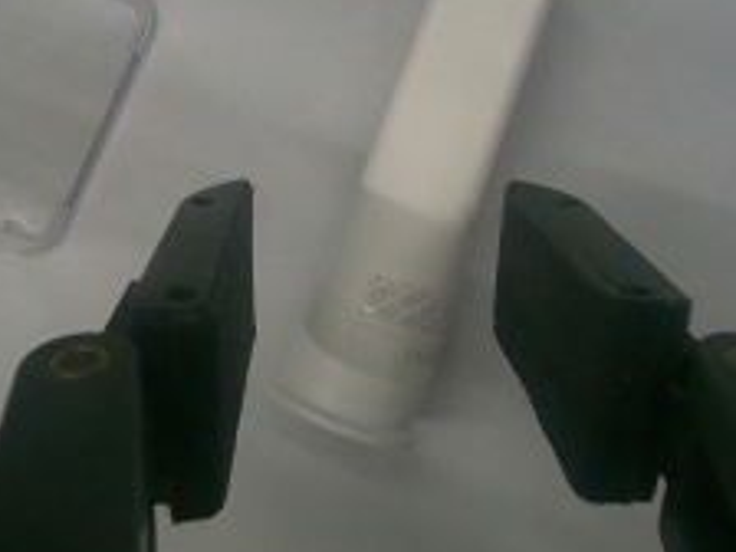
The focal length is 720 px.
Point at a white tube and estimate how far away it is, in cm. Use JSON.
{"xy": [363, 353], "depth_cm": 11.2}
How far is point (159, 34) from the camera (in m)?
0.148
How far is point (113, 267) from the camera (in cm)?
14.5
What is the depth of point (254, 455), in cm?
13.7
